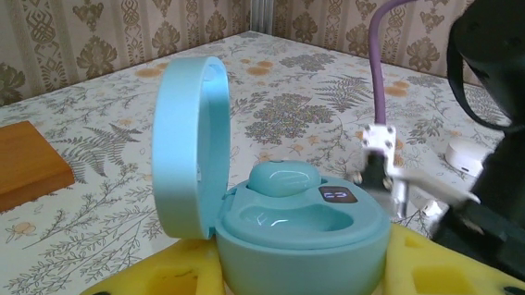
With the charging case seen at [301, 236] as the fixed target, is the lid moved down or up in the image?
Down.

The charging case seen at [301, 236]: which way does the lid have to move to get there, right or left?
Right.

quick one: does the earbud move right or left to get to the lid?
Left.

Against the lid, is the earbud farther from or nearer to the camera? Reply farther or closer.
Farther.

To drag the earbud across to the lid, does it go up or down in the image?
Up.

